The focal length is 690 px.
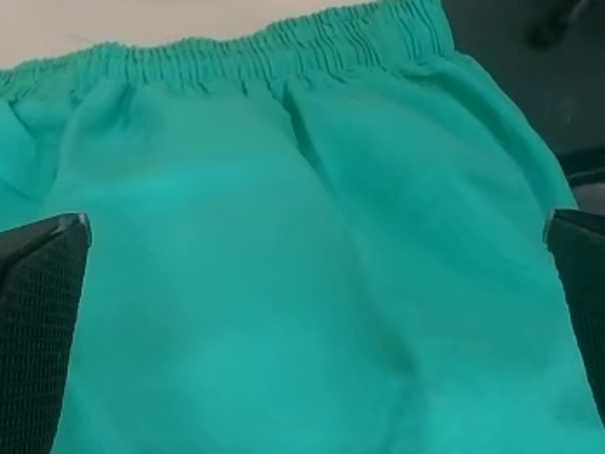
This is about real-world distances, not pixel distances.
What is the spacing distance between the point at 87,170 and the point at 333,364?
7.9 cm

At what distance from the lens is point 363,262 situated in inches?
7.13

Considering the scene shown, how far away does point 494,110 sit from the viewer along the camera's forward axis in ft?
0.766

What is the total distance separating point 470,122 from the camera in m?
0.222

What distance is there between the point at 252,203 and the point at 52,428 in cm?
9.5

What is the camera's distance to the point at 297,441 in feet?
0.502

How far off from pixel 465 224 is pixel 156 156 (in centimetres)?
8.5

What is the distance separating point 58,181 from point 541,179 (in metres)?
0.146

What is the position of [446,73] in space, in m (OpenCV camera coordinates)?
(0.050, -0.054, 0.238)

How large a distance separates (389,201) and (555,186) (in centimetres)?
6.2

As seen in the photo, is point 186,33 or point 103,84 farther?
point 186,33

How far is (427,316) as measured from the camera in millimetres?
176

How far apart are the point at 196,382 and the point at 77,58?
14.5 cm

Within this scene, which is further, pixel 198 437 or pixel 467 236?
pixel 467 236

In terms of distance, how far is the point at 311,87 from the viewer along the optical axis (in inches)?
8.80

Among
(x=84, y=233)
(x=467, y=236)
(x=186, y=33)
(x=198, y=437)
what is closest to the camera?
(x=84, y=233)

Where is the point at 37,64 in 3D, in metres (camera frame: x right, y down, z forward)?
(-0.100, -0.061, 0.248)

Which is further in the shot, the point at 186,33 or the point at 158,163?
the point at 186,33

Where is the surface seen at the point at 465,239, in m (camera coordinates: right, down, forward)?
(0.044, 0.003, 0.187)

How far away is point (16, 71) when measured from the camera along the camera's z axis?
0.244 metres

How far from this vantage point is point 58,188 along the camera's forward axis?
171 millimetres

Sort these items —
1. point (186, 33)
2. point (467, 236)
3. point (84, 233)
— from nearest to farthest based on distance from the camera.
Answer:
point (84, 233) < point (467, 236) < point (186, 33)

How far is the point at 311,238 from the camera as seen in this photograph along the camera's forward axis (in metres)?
0.170
